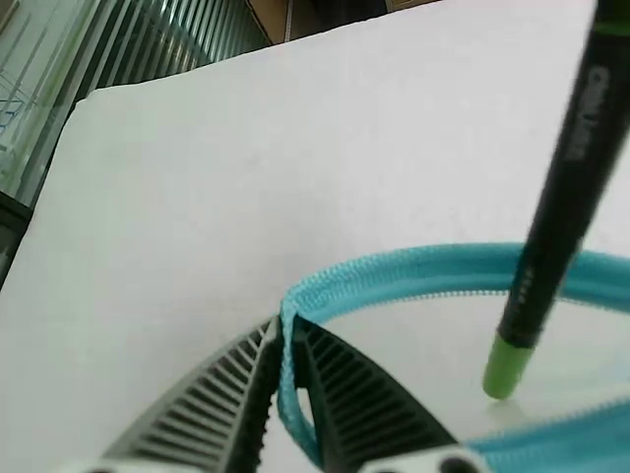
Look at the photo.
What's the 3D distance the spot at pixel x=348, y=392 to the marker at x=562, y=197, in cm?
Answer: 6.3 cm
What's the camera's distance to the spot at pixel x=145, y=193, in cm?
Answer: 39.6 cm
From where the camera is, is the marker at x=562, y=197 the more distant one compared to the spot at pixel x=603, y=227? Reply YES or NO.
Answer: NO
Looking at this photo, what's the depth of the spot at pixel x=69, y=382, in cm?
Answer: 35.3 cm
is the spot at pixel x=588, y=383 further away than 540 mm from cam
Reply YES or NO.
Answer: NO
